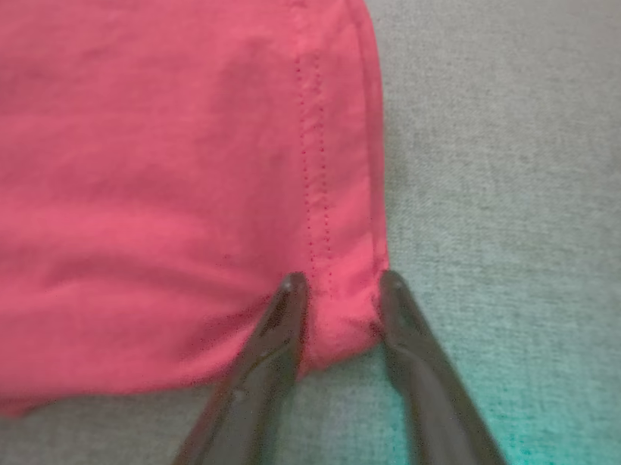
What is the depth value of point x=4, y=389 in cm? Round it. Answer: 8 cm
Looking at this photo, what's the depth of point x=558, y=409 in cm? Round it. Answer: 8 cm
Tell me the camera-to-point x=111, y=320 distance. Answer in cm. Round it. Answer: 8 cm
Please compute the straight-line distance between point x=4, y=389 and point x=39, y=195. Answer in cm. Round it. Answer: 4 cm
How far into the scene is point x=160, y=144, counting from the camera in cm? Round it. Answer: 9 cm
